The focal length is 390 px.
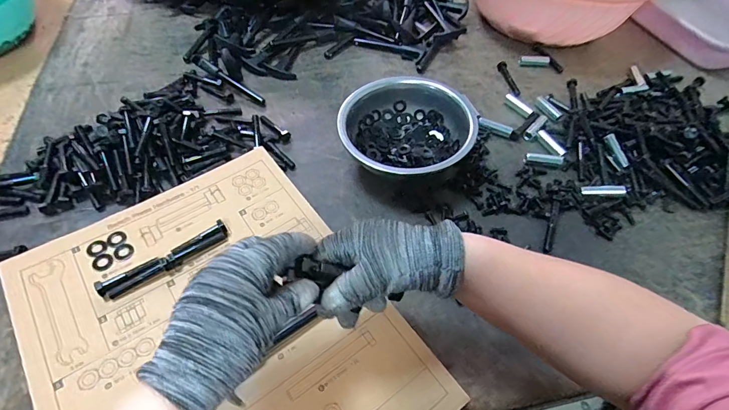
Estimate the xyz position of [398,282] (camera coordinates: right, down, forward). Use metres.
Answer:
(0.025, 0.056, 0.282)

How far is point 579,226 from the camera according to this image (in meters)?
0.493

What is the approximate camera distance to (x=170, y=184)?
49.8cm

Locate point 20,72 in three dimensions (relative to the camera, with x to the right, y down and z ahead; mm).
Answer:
(-552, -212, 625)

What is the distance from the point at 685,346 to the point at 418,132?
396mm

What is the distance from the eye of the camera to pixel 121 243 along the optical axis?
42.5 cm

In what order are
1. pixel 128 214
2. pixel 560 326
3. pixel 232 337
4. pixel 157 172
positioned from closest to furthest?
1. pixel 232 337
2. pixel 560 326
3. pixel 128 214
4. pixel 157 172

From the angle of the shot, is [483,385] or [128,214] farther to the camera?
[128,214]

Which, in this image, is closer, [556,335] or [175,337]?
[175,337]

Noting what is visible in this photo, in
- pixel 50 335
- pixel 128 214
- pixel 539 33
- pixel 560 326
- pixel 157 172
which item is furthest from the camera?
pixel 539 33

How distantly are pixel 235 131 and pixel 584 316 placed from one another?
0.468 meters

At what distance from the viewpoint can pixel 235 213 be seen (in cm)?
45.6

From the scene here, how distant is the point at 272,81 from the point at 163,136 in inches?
8.43

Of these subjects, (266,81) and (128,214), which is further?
(266,81)

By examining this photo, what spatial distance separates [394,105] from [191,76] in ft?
1.086

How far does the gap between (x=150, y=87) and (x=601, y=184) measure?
68.7 cm

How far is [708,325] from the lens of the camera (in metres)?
0.263

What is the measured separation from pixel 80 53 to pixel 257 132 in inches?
15.16

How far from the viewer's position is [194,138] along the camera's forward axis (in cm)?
54.7

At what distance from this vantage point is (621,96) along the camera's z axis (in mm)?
642

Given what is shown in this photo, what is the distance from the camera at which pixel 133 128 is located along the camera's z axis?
495 millimetres

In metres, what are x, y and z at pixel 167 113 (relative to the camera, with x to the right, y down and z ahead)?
(-0.266, -0.124, 0.526)

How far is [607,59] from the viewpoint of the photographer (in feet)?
2.409
